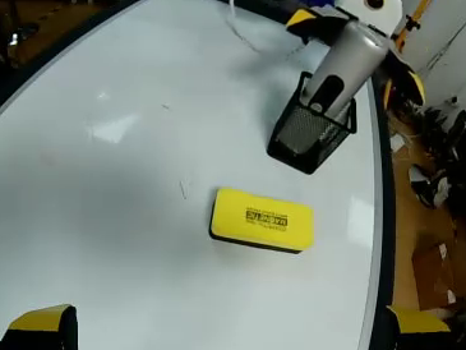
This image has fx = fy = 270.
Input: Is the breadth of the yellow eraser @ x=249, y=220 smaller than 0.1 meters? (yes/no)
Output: Yes.
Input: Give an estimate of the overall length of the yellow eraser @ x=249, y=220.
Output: 10.8 centimeters end to end.
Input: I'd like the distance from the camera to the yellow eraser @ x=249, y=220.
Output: Depth: 27.4 centimeters.
